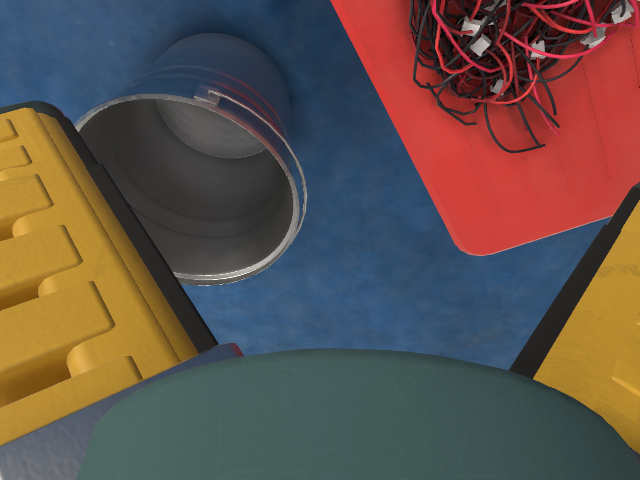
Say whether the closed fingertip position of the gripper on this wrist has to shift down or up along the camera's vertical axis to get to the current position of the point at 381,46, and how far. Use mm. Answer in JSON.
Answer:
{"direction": "up", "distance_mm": 97}

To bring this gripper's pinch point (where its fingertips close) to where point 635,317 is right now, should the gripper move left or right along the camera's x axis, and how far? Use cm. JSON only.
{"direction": "right", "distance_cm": 4.0}

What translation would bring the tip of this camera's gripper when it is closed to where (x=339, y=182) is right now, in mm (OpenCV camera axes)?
(27, -89, 790)

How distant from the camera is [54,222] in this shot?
78 millimetres

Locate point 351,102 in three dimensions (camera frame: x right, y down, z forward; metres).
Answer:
(0.048, -0.208, 0.808)

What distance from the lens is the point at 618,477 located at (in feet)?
0.15

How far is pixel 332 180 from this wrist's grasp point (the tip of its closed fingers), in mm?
794

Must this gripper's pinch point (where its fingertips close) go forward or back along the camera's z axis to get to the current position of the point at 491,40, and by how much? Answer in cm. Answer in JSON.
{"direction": "forward", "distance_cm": 15.9}

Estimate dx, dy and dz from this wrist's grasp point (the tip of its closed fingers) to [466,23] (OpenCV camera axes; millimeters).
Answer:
(65, -96, 142)

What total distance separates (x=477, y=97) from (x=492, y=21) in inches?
1.86

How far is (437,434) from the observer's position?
0.136 ft

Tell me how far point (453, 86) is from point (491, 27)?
3.6 cm

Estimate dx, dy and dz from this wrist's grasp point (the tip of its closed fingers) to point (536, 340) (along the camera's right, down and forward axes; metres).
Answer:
(0.025, 0.023, -0.042)

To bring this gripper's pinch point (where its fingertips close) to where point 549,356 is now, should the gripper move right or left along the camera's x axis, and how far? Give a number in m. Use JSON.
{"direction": "right", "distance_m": 0.026}

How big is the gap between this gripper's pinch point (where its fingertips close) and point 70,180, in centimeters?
5.6

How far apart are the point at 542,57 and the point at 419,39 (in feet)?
0.24

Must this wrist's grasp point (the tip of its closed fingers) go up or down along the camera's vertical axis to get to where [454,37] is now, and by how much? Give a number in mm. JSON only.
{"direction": "up", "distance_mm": 96}

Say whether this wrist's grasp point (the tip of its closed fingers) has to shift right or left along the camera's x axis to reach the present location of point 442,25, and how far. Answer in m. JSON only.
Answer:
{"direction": "right", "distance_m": 0.050}

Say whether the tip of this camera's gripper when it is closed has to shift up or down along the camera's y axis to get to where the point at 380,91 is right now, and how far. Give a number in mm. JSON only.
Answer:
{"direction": "up", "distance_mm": 78}

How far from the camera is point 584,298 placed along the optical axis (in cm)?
8.3
